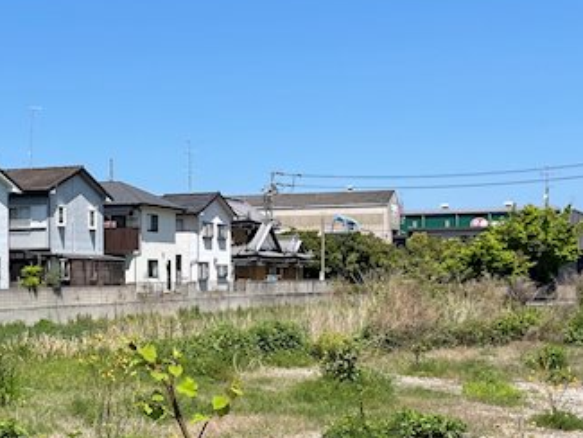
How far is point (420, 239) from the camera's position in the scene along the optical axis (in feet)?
152

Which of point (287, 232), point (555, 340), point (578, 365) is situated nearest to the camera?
point (578, 365)

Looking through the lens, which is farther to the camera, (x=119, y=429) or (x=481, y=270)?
(x=481, y=270)

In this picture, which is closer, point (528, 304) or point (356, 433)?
point (356, 433)

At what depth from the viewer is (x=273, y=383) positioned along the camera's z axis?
12.4m

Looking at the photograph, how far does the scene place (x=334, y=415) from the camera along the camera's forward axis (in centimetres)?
987

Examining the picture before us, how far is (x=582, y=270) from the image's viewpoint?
131 ft

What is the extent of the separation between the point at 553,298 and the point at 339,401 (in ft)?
59.0

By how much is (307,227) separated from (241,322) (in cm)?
5619

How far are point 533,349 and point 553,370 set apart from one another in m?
3.32

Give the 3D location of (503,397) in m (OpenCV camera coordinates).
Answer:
(2.44, 2.11, 11.74)

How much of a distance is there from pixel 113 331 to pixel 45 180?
71.2 feet

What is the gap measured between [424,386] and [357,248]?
37358mm

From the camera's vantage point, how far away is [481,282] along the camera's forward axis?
23719mm

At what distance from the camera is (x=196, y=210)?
45907 millimetres

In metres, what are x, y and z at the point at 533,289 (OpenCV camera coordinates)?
(6.38, 1.96, 27.33)

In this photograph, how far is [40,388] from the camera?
10.9 m

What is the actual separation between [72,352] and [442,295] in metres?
8.67

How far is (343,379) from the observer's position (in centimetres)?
1203

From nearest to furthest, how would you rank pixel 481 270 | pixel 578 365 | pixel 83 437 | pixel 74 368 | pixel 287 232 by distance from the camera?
pixel 83 437 → pixel 74 368 → pixel 578 365 → pixel 481 270 → pixel 287 232

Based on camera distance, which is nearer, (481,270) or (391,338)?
(391,338)

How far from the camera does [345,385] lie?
11818 millimetres

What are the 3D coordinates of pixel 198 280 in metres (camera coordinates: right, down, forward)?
(-4.38, 2.92, 45.64)
